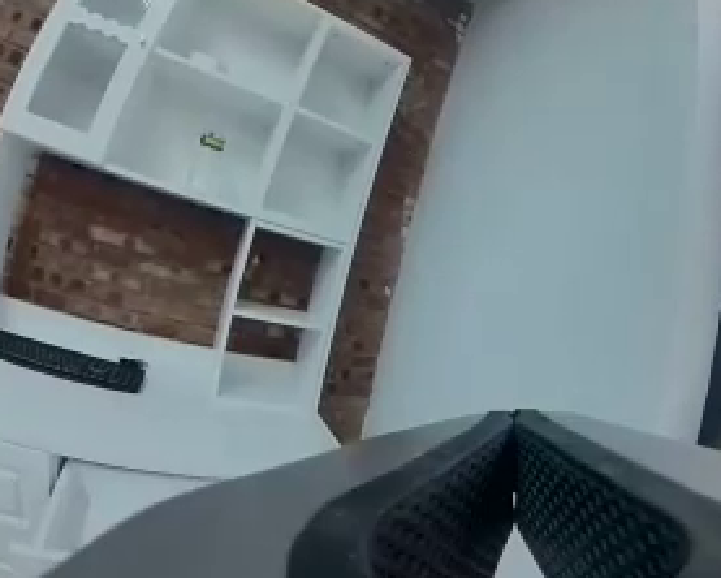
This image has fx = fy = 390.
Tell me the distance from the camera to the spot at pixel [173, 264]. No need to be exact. 1315 mm
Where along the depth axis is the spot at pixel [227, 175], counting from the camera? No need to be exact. 1260 mm
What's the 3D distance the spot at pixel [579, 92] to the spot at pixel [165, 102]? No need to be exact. 1235 mm
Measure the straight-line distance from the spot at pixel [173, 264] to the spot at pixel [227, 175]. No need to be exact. 331 mm
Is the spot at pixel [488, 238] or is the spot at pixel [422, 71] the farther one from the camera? The spot at pixel [422, 71]
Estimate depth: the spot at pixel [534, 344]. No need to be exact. 899 mm
